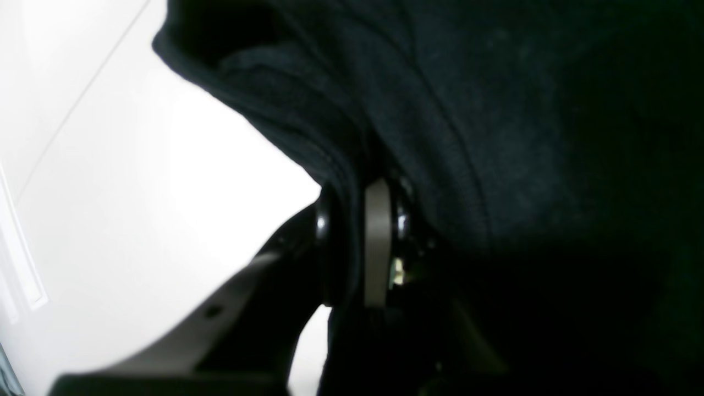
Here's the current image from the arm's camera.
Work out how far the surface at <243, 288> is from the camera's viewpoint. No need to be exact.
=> 7 cm
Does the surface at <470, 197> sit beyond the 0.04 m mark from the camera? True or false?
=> true
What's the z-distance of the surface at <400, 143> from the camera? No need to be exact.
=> 9 cm
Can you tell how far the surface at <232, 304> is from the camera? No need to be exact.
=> 6 cm
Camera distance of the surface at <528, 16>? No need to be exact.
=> 8 cm
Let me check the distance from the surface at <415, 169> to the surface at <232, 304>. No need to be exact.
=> 6 cm
